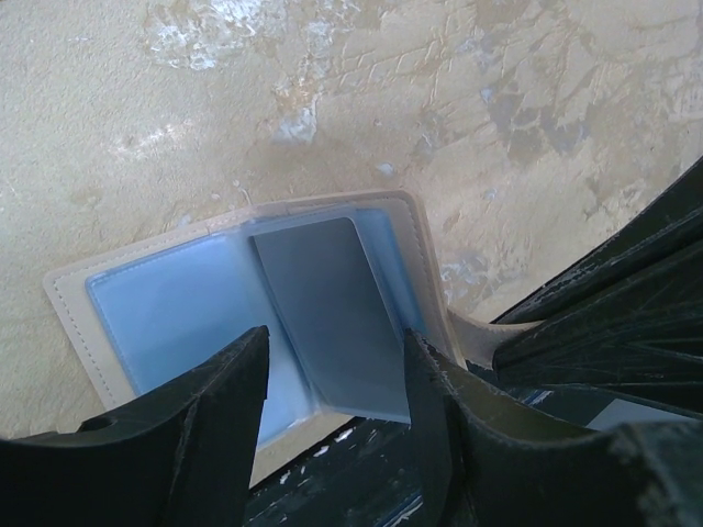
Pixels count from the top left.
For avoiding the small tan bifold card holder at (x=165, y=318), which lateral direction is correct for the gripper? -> right
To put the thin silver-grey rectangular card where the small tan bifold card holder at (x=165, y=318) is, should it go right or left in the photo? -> left
